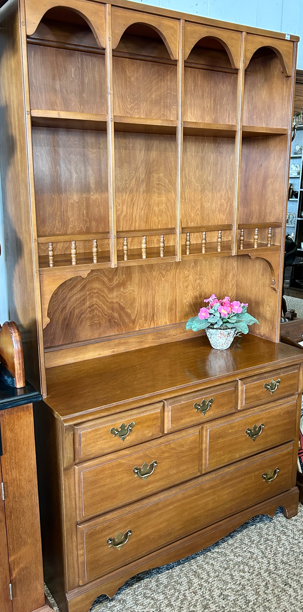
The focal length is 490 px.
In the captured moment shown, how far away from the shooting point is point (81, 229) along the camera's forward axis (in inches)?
83.3

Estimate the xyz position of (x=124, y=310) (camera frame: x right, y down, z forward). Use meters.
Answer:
(-0.13, 0.02, 2.35)

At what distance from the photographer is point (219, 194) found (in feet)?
8.22

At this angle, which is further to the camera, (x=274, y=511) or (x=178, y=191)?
(x=274, y=511)

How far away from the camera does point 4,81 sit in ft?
5.83

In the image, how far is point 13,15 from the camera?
162cm

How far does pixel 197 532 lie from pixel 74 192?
5.15ft

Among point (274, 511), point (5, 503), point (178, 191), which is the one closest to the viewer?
point (5, 503)

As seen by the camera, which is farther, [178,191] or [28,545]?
[178,191]

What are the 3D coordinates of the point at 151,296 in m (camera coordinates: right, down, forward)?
(0.00, -0.05, 2.42)

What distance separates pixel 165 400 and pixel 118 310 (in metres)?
0.57

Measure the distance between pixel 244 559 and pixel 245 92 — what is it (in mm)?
2215

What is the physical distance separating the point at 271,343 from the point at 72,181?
4.20 feet

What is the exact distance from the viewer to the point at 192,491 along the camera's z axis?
2099 mm

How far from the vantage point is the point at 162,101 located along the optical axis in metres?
2.22

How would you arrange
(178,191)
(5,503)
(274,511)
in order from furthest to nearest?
1. (274,511)
2. (178,191)
3. (5,503)

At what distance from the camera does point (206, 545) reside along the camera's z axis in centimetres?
219

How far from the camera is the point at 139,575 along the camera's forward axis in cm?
212

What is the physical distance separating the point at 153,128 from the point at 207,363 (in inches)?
41.3

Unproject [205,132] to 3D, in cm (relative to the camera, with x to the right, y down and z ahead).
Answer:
(25, -79, 223)

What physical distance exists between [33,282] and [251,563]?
61.5 inches

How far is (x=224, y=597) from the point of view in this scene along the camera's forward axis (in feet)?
6.55

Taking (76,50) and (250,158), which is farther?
(250,158)
